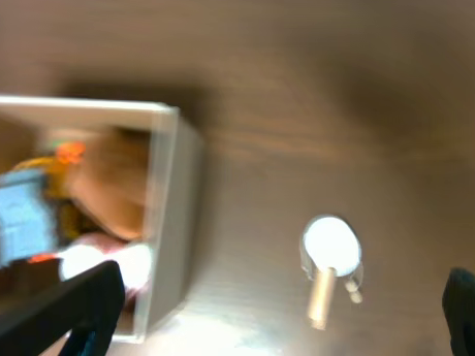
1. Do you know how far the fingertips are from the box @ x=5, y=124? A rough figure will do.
about 357 mm
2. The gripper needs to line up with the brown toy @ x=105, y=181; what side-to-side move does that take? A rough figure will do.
146 mm left
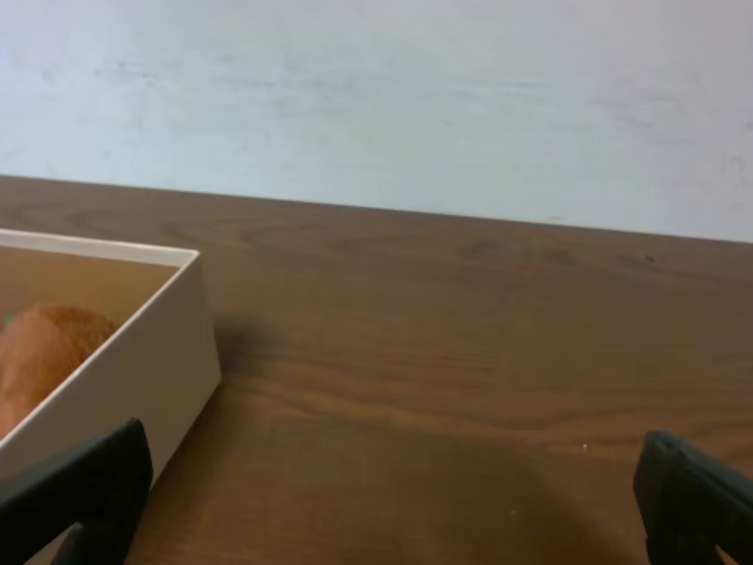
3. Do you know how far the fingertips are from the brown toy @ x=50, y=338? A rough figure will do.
about 220 mm
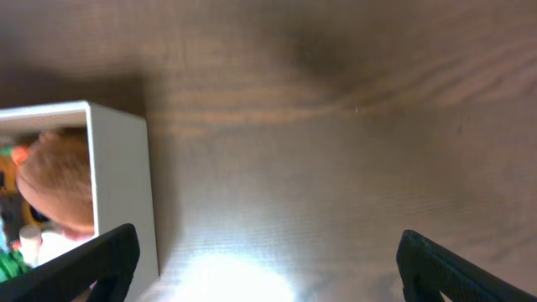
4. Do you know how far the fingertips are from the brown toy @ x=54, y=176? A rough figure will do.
about 224 mm
